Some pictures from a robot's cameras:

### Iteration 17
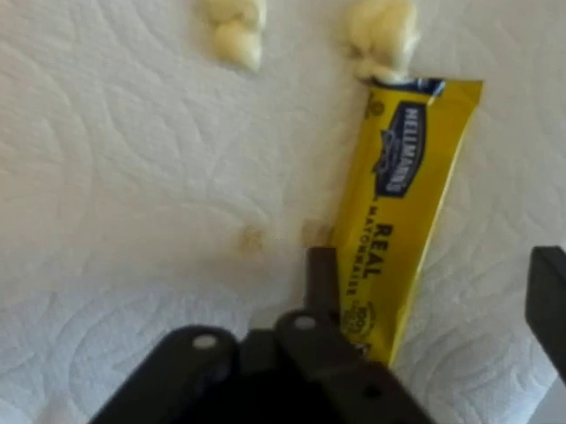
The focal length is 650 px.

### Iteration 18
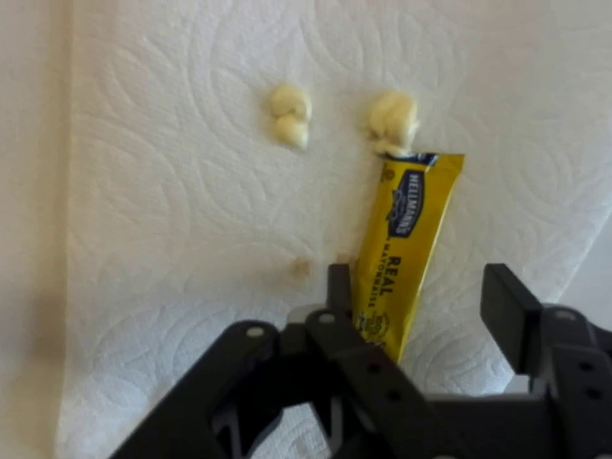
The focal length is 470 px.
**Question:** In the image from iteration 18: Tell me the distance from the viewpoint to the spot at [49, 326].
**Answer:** About 6.3 inches.

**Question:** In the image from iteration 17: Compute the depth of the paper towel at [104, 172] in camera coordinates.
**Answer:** About 5.8 inches.

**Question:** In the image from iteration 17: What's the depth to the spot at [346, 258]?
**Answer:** About 6.1 inches.

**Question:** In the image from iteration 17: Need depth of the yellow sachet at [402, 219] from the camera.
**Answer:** About 6.0 inches.

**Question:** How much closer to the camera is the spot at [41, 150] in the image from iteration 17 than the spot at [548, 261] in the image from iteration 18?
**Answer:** 0.9 inches.

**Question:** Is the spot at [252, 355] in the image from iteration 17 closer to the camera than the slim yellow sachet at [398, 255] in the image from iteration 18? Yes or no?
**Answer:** Yes.

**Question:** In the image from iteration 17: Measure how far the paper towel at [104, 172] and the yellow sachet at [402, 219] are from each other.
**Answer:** About 2.7 inches.

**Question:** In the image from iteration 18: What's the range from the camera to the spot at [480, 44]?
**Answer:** About 5.1 inches.

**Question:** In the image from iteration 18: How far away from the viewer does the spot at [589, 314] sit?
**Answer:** About 7.9 inches.

